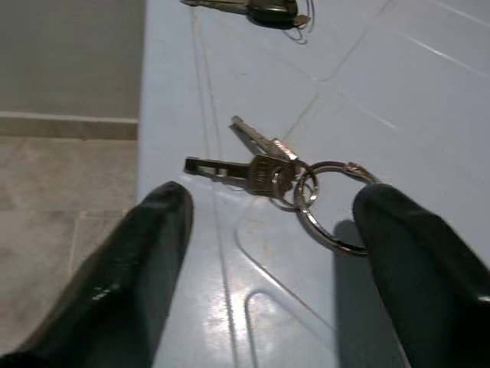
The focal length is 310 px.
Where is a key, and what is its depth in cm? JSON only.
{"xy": [257, 174], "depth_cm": 11.3}
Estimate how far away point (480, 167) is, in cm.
14.6
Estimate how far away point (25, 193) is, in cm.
85.5
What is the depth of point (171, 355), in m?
0.077
